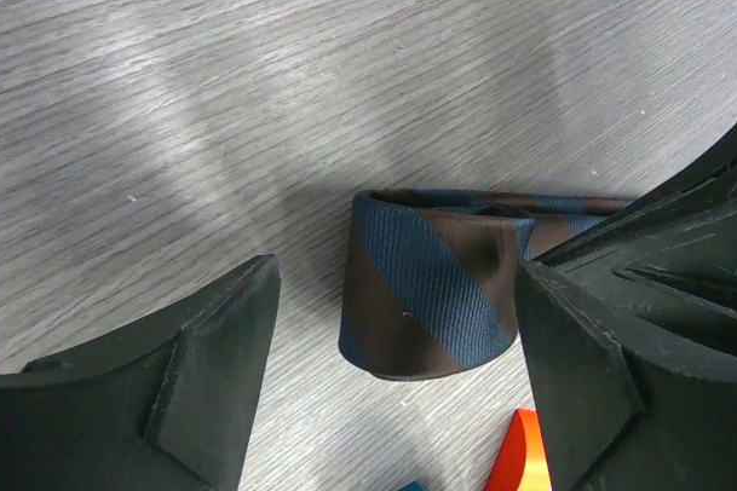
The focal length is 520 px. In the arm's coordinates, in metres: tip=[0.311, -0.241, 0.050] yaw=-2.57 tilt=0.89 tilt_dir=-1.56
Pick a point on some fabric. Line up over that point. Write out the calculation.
Fabric: at (439, 242)
Going straight down, the gripper lands at: (390, 265)
Gap right in the image ≈ 0.012 m
Gap up in the image ≈ 0.007 m
Image right, in the arm's axes = (cos(yaw), sin(yaw)) = (cos(-2.57), sin(-2.57)) = (-0.841, -0.541)
Image up, in the arm's axes = (-sin(yaw), cos(yaw)) = (0.541, -0.841)
Move = gap right × image right + gap up × image up = 0.012 × (-0.841, -0.541) + 0.007 × (0.541, -0.841) = (-0.006, -0.012) m
New position = tip + move = (0.311, -0.241) + (-0.006, -0.012) = (0.305, -0.253) m
Distance to move = √((-0.006)² + (-0.012)²) = 0.013 m
Lined up before moving (within 0.02 m)? 0.013 < 0.02, so yes
